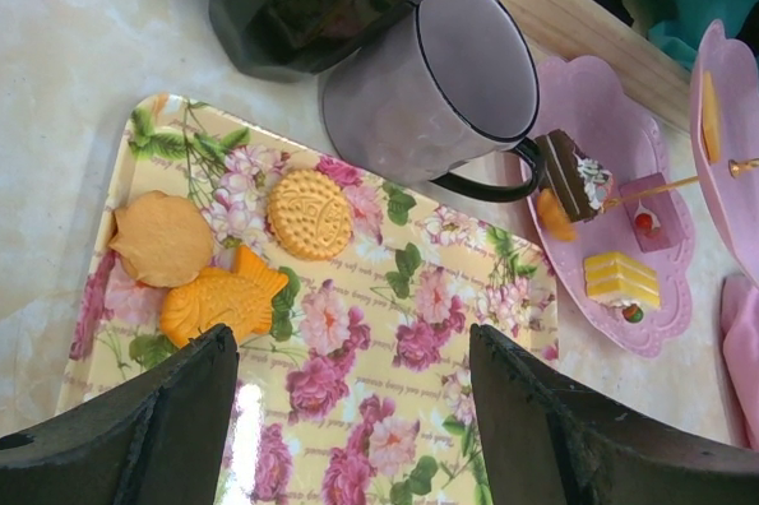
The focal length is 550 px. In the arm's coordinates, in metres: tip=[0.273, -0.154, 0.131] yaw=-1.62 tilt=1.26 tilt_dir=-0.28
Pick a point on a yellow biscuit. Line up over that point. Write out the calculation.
Yellow biscuit: pixel (308, 200)
Going straight down, the gripper lands at: (199, 381)
Error right in the picture ≈ 0.043 m
Error up in the picture ≈ 0.092 m
Picture right, in the arm's axes = (cos(yaw), sin(yaw)) = (cos(-1.62), sin(-1.62)) = (-0.049, -0.999)
Picture up, in the arm's axes = (-sin(yaw), cos(yaw)) = (0.999, -0.049)
Move = error right · picture right + error up · picture up = 0.043 · (-0.049, -0.999) + 0.092 · (0.999, -0.049) = (0.090, -0.047) m
Target = tip + move = (0.273, -0.154) + (0.090, -0.047) = (0.363, -0.201) m
Length of the move = √(0.090² + (-0.047)²) = 0.102 m
Lined up to begin with (within 0.02 m)? 0.102 ≥ 0.02, so no
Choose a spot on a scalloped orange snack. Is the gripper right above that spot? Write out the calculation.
Scalloped orange snack: pixel (225, 299)
Going straight down, the gripper lands at: (199, 381)
Error right in the picture ≈ 0.000 m
Error up in the picture ≈ 0.033 m
Picture right, in the arm's axes = (cos(yaw), sin(yaw)) = (cos(-1.62), sin(-1.62)) = (-0.049, -0.999)
Picture up, in the arm's axes = (-sin(yaw), cos(yaw)) = (0.999, -0.049)
Move = error right · picture right + error up · picture up = 0.000 · (-0.049, -0.999) + 0.033 · (0.999, -0.049) = (0.033, -0.002) m
Target = tip + move = (0.273, -0.154) + (0.033, -0.002) = (0.306, -0.156) m
Length of the move = √(0.033² + (-0.002)²) = 0.033 m
Lined up (within 0.02 m)? 0.033 ≥ 0.02, so no
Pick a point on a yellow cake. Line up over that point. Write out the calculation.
Yellow cake: pixel (623, 281)
Going straight down, the gripper lands at: (199, 381)
Error right in the picture ≈ 0.309 m
Error up in the picture ≈ 0.092 m
Picture right, in the arm's axes = (cos(yaw), sin(yaw)) = (cos(-1.62), sin(-1.62)) = (-0.049, -0.999)
Picture up, in the arm's axes = (-sin(yaw), cos(yaw)) = (0.999, -0.049)
Move = error right · picture right + error up · picture up = 0.309 · (-0.049, -0.999) + 0.092 · (0.999, -0.049) = (0.077, -0.313) m
Target = tip + move = (0.273, -0.154) + (0.077, -0.313) = (0.350, -0.467) m
Length of the move = √(0.077² + (-0.313)²) = 0.322 m
Lined up to begin with (within 0.02 m)? 0.322 ≥ 0.02, so no
